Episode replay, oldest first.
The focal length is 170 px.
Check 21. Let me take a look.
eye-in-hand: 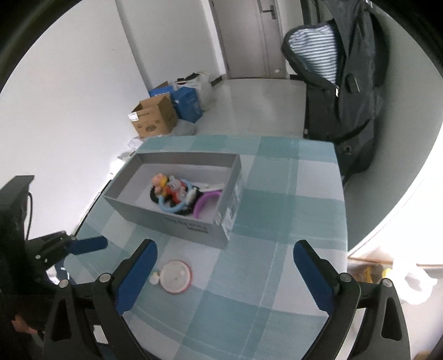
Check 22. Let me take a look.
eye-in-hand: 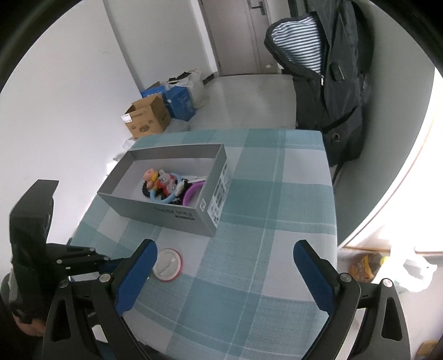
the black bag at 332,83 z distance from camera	23.1 cm
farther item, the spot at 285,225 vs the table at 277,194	the table at 277,194
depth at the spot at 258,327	12.4 cm
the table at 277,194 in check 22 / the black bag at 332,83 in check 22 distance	25.4 cm
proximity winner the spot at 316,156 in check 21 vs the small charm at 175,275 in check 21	the small charm at 175,275 in check 21
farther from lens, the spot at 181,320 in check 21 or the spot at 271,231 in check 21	the spot at 271,231 in check 21
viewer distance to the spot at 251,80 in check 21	190.8 cm
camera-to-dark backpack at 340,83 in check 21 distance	21.9 cm
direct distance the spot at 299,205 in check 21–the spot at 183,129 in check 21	106.7 cm
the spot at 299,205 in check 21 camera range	20.8 cm
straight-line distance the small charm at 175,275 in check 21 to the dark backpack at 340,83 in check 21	41.3 cm
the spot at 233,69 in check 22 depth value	196.3 cm
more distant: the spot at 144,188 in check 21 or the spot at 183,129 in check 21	the spot at 183,129 in check 21
